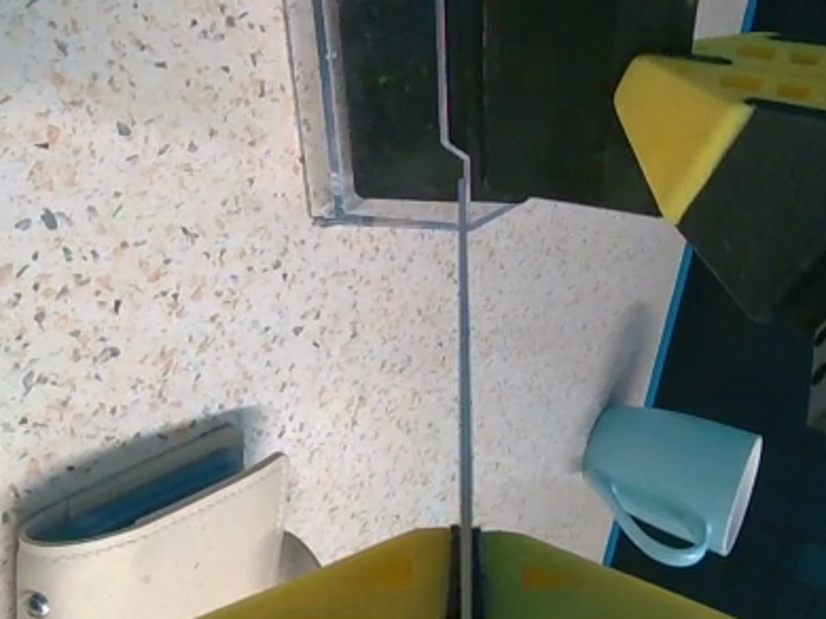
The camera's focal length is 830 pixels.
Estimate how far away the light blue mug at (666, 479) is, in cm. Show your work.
Actual size ≈ 10.0 cm
Opposite edges: (646, 556), (684, 414)
Size in pixels = √((684 - 646)² + (556 - 414)²) = 147 px
Distance = focal length × actual size / size in pixels = 830 × 10.0 / 147 = 56.5 cm
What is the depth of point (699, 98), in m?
0.19
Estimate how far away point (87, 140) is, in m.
0.18
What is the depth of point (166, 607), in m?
0.21
